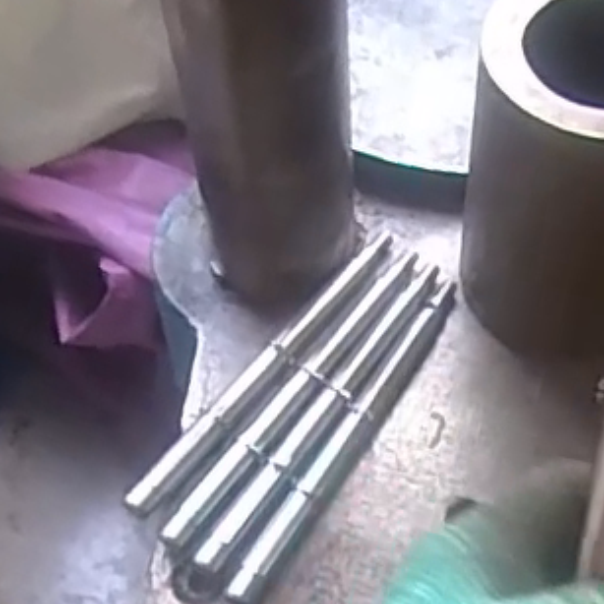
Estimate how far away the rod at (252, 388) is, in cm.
45.1
